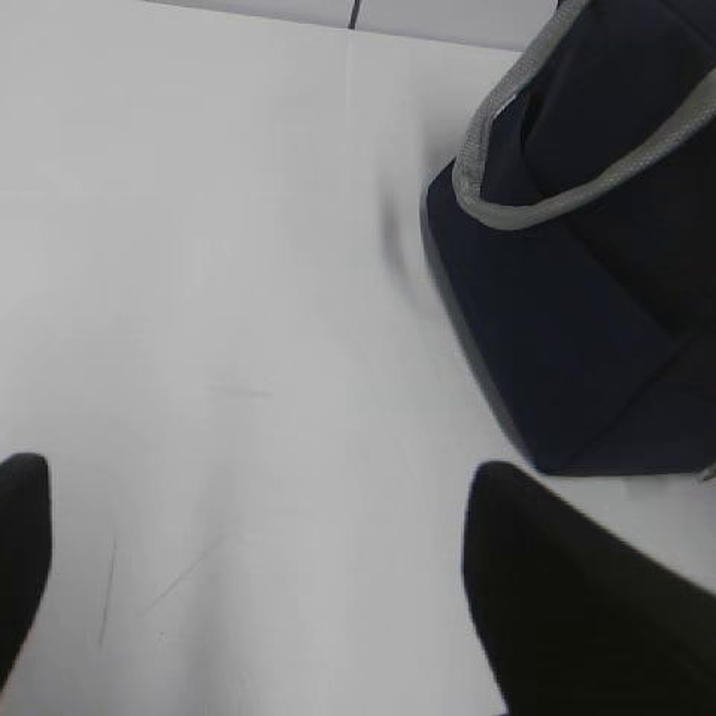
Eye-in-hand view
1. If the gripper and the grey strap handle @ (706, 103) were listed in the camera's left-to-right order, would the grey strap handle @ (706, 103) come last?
yes
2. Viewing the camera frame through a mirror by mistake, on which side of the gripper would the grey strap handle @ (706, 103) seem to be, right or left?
left
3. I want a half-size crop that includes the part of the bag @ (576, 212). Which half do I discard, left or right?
left
